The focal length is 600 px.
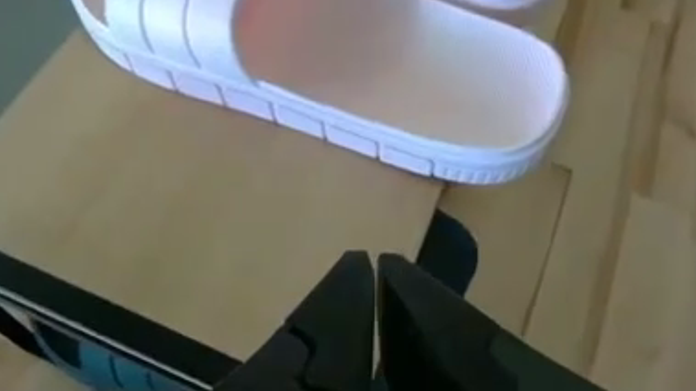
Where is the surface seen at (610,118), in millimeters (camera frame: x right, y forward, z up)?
(204, 470, 60)

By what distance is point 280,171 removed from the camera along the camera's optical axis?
0.259 metres

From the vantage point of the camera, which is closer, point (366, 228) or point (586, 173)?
point (366, 228)

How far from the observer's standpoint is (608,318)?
1.288 feet

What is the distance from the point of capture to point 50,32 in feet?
5.035

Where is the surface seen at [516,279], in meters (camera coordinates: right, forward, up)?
(0.111, 0.401, -0.056)

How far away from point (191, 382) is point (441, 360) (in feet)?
0.463

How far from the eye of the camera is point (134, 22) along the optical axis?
233 millimetres

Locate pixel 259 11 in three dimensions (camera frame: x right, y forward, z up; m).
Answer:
(-0.040, 0.260, 0.082)

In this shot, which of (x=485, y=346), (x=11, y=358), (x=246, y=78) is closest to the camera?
(x=485, y=346)

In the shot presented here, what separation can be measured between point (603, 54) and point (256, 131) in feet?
1.177

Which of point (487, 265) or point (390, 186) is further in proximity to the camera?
point (487, 265)

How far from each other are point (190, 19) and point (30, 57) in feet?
4.937

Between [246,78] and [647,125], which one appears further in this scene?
[647,125]

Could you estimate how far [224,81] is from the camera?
9.66 inches

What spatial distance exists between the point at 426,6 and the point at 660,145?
0.905 ft

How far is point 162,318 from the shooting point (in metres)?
0.226

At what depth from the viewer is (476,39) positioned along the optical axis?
269 millimetres

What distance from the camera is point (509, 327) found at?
15.18 inches

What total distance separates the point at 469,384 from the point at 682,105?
498mm

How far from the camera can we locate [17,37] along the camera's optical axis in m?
1.520

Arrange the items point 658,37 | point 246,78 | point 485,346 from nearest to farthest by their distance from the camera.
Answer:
1. point 485,346
2. point 246,78
3. point 658,37

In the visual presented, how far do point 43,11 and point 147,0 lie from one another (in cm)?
159.6
